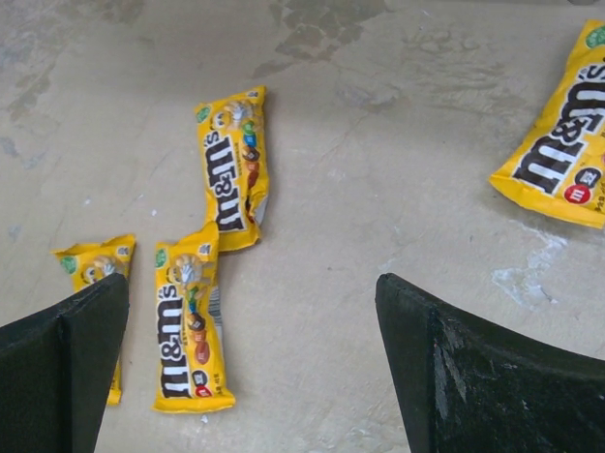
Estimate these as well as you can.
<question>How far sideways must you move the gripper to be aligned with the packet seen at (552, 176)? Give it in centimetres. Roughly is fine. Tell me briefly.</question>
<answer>It's 18 centimetres right.</answer>
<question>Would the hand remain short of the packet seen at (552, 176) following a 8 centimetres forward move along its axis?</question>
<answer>yes</answer>
